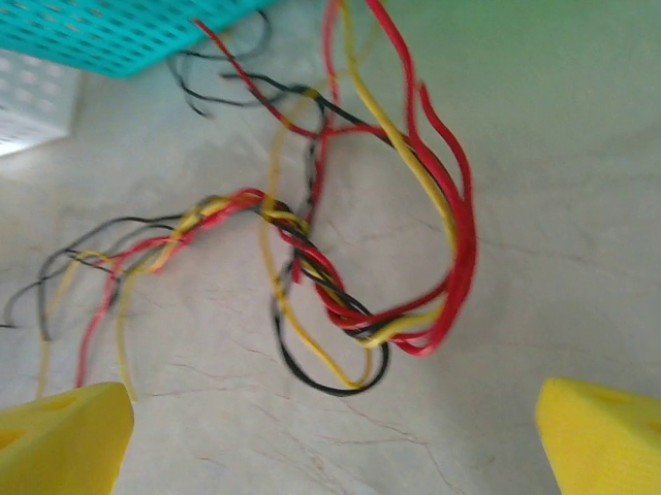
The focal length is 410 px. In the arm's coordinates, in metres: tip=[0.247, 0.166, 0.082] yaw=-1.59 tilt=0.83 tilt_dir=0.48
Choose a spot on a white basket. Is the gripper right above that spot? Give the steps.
White basket: pixel (37, 88)
Where the gripper would land: (423, 380)
Gap right in the picture ≈ -0.269 m
Gap up in the picture ≈ 0.205 m
Picture right, in the arm's axes = (cos(yaw), sin(yaw)) = (cos(-1.59), sin(-1.59)) = (-0.019, -1.000)
Picture up, in the arm's axes = (-sin(yaw), cos(yaw)) = (1.000, -0.019)
Move = gap right × picture right + gap up × picture up = -0.269 × (-0.019, -1.000) + 0.205 × (1.000, -0.019) = (0.210, 0.265) m
Goal = tip + move = (0.247, 0.166) + (0.210, 0.265) = (0.457, 0.431) m
Length of the move = √(0.210² + 0.265²) = 0.338 m
Lined up (within 0.02 m)? 0.338 ≥ 0.02, so no
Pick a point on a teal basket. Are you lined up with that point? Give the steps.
Teal basket: pixel (114, 38)
Where the gripper would land: (423, 380)
Gap right in the picture ≈ -0.159 m
Gap up in the picture ≈ 0.193 m
Picture right, in the arm's axes = (cos(yaw), sin(yaw)) = (cos(-1.59), sin(-1.59)) = (-0.019, -1.000)
Picture up, in the arm's axes = (-sin(yaw), cos(yaw)) = (1.000, -0.019)
Move = gap right × picture right + gap up × picture up = -0.159 × (-0.019, -1.000) + 0.193 × (1.000, -0.019) = (0.196, 0.155) m
Goal = tip + move = (0.247, 0.166) + (0.196, 0.155) = (0.443, 0.321) m
Length of the move = √(0.196² + 0.155²) = 0.250 m
Lined up (within 0.02 m)? 0.250 ≥ 0.02, so no
